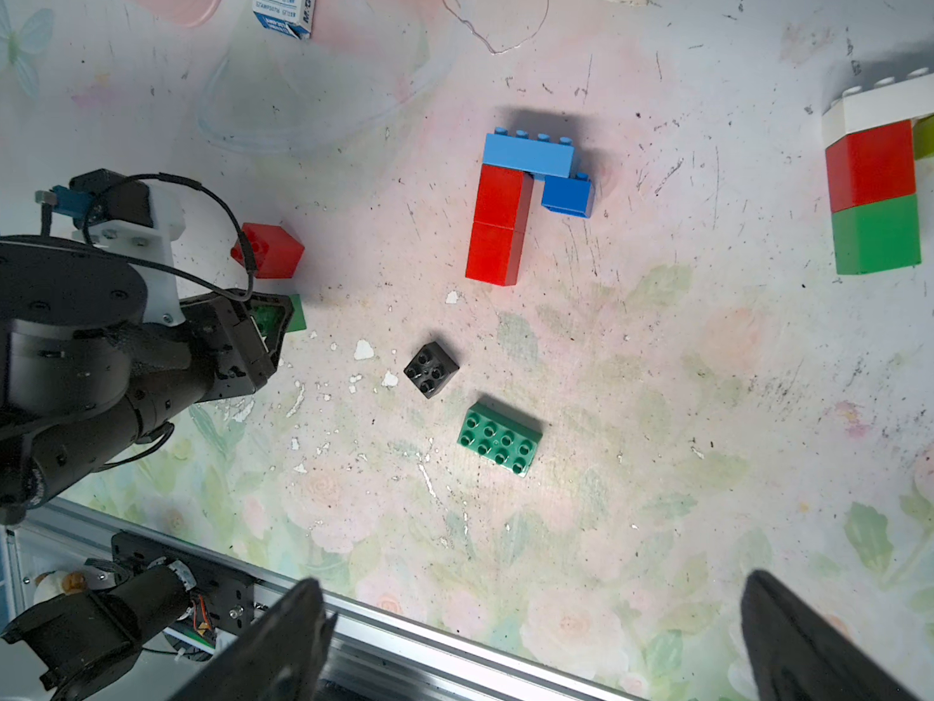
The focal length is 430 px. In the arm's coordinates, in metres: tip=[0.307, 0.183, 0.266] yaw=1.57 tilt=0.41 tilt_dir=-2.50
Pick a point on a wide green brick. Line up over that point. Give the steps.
Wide green brick: at (879, 227)
Going straight down, the gripper lands at: (608, 371)
Offset right in the image ≈ 0.158 m
Offset up in the image ≈ 0.096 m
Image right, in the arm's axes = (cos(yaw), sin(yaw)) = (cos(1.57), sin(1.57)) = (0.001, 1.000)
Image up, in the arm's axes = (-sin(yaw), cos(yaw)) = (-1.000, 0.001)
Move = offset right · image right + offset up · image up = 0.158 · (0.001, 1.000) + 0.096 · (-1.000, 0.001) = (-0.096, 0.158) m
New position = tip + move = (0.307, 0.183) + (-0.096, 0.158) = (0.211, 0.341) m
Distance to move = √((-0.096)² + 0.158²) = 0.185 m
Lined up before moving (within 0.02 m)? 0.185 ≥ 0.02, so no
